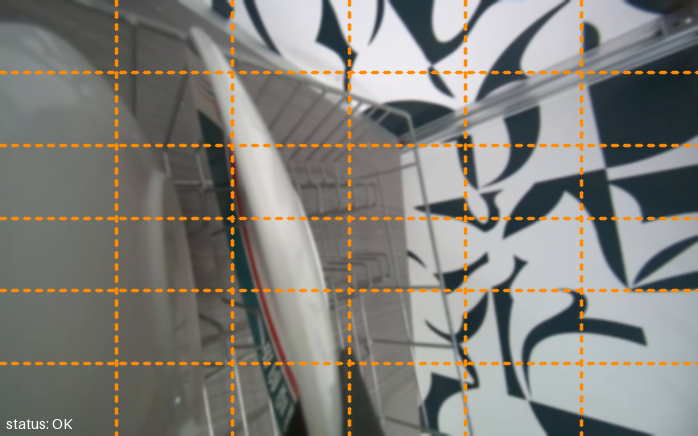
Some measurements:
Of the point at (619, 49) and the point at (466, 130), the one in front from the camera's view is the point at (619, 49).
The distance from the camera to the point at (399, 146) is 57.4 cm.
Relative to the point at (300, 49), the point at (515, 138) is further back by 9.2 cm.
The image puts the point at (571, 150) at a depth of 38.6 cm.
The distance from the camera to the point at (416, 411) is 43.4 cm.
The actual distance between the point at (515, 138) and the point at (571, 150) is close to 8.1 cm.
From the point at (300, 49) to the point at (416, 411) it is 58.7 cm.
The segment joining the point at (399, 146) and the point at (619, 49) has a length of 34.2 cm.
